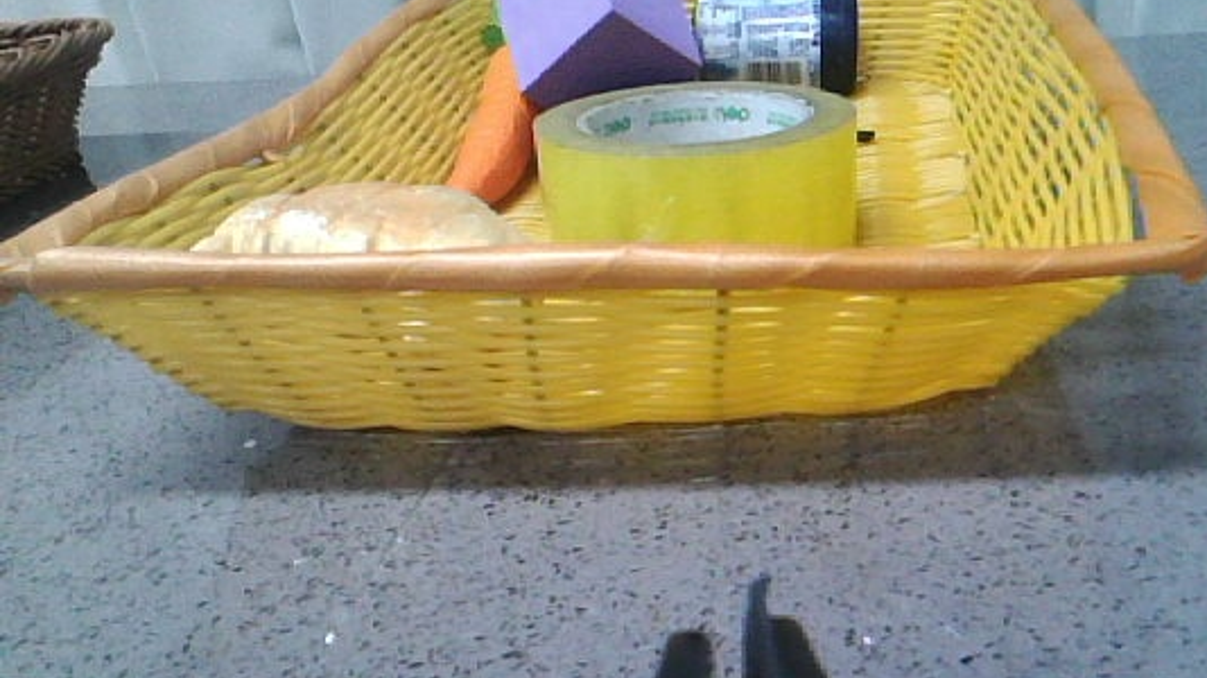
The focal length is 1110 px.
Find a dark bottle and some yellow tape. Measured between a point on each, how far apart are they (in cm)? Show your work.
Dark bottle: pixel (774, 39), depth ~ 53.3 cm
Yellow tape: pixel (697, 163), depth ~ 33.6 cm
Difference in the image plane ~ 10.7 cm
Depth difference = 53.3 - 33.6 = 19.7 cm
Total distance = sqrt(difference in the image plane**2 + depth difference**2) = sqrt(10.7**2 + 19.7**2) = 22.4 cm
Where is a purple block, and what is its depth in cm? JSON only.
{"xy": [600, 10], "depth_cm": 45.9}
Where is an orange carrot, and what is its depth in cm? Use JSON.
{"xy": [493, 129], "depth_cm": 47.0}
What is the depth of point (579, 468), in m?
0.297
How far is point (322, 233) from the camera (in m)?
0.298
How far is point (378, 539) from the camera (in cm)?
27.5
